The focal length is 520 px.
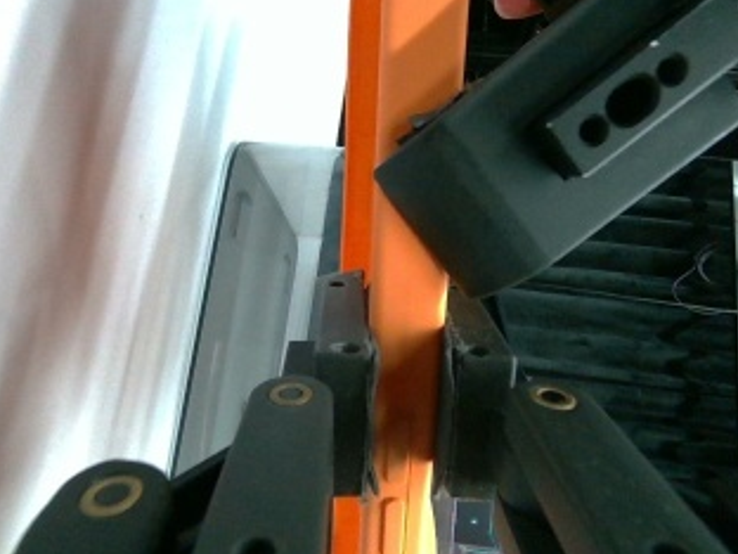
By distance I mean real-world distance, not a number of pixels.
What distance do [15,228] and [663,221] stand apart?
2335mm

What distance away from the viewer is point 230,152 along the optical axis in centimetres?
20.7

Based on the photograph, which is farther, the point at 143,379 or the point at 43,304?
the point at 143,379

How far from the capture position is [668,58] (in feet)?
0.17

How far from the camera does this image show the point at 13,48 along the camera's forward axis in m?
0.09

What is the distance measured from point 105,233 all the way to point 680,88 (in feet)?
0.39

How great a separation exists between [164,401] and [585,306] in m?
2.08

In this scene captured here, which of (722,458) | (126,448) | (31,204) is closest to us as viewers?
(31,204)

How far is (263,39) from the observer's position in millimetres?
235

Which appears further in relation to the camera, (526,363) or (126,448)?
(526,363)

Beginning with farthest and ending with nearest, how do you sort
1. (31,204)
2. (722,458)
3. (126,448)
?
(722,458), (126,448), (31,204)

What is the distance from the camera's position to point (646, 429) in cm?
197.8

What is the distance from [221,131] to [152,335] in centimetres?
8.4

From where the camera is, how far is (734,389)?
1982 mm

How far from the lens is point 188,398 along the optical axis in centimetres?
18.0

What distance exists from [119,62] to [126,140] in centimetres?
1.9

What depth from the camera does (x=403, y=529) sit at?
0.279 feet

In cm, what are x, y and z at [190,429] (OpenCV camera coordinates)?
(-6.2, 5.3, 17.5)

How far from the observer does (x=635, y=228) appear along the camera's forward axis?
2.08 metres

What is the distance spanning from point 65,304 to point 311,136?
27.9cm

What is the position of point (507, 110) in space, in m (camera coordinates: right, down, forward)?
(0.013, -0.016, 0.049)

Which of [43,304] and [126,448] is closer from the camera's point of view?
[43,304]

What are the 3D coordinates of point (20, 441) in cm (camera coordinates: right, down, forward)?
(-7.1, 3.3, 10.0)
